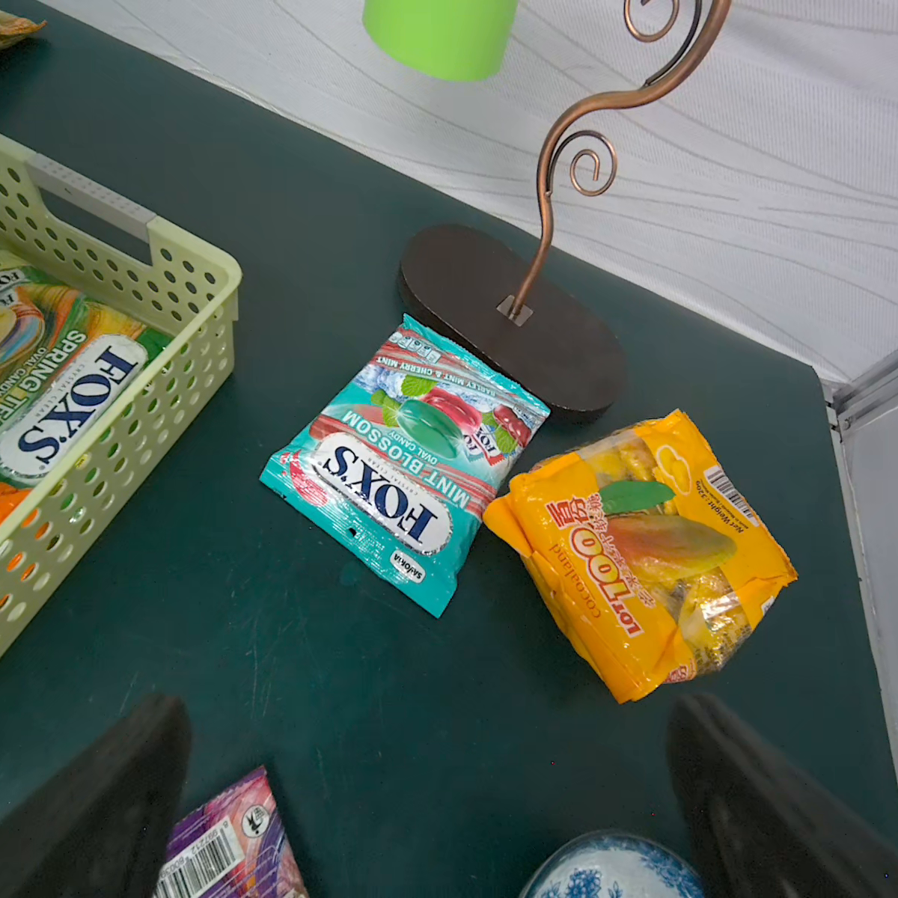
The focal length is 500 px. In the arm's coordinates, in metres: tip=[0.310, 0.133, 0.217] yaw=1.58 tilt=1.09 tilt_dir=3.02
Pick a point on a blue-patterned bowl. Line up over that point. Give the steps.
Blue-patterned bowl: pixel (610, 869)
Where the gripper would land: (325, 778)
Offset right in the picture ≈ 0.133 m
Offset up in the picture ≈ -0.033 m
Picture right, in the arm's axes = (cos(yaw), sin(yaw)) = (cos(1.58), sin(1.58)) = (-0.009, 1.000)
Picture up, in the arm's axes = (-sin(yaw), cos(yaw)) = (-1.000, -0.009)
Move = offset right × picture right + offset up × picture up = 0.133 × (-0.009, 1.000) + (-0.033) × (-1.000, -0.009) = (0.032, 0.133) m
Goal = tip + move = (0.310, 0.133) + (0.032, 0.133) = (0.342, 0.266) m
Distance to move = √(0.032² + 0.133²) = 0.137 m
Lined up to begin with (within 0.02 m)? 0.137 ≥ 0.02, so no
